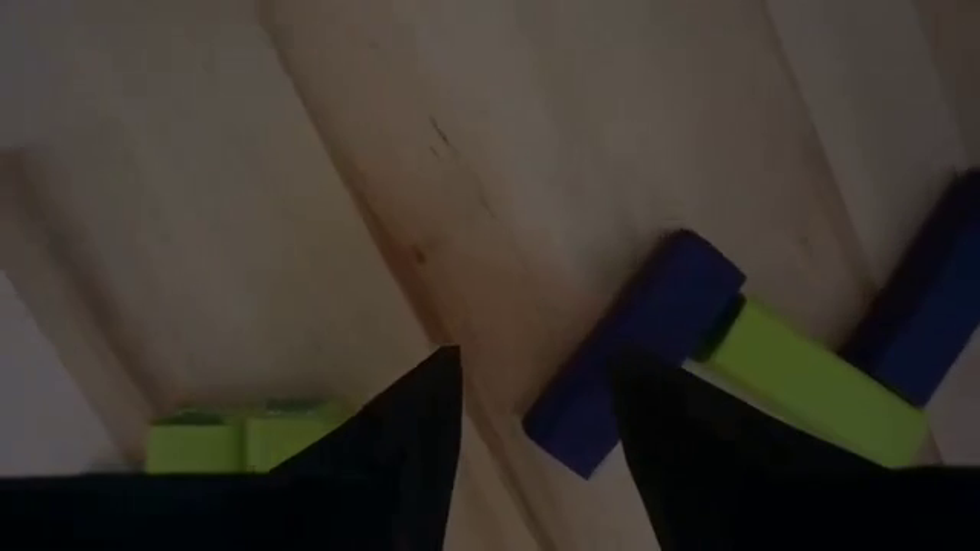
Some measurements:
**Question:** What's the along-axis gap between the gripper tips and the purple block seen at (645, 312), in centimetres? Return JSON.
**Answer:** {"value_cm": 3.2}

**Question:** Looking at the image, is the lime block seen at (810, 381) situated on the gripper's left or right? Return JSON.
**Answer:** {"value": "right"}

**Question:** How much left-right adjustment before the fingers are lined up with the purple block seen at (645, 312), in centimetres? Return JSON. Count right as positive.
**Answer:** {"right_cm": 3.2}

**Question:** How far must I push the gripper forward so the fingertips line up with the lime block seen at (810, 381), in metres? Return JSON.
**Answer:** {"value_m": 0.032}

